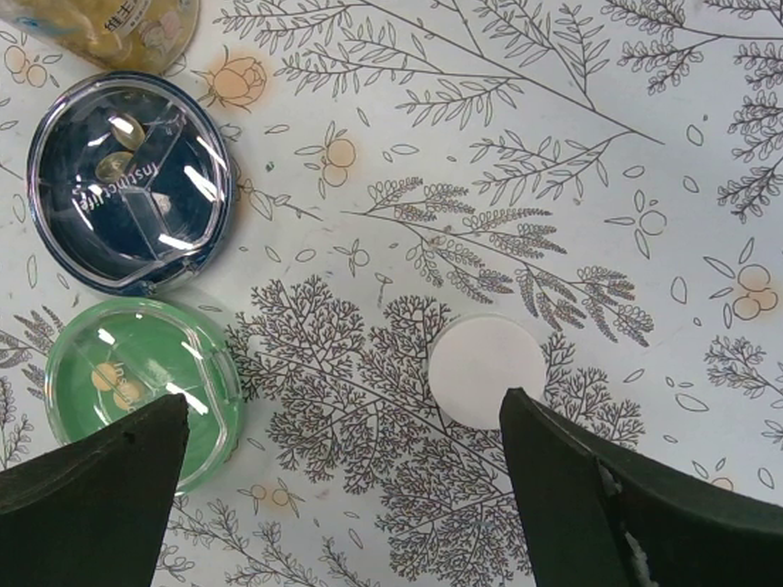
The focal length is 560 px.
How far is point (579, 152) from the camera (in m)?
0.181
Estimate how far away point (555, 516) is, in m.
0.111
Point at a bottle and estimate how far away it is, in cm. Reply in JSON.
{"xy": [136, 30], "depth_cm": 16.9}
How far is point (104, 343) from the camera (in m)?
0.205
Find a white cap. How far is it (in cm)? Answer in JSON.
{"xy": [485, 356], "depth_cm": 18.5}
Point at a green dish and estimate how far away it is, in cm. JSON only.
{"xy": [129, 350], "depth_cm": 20.5}
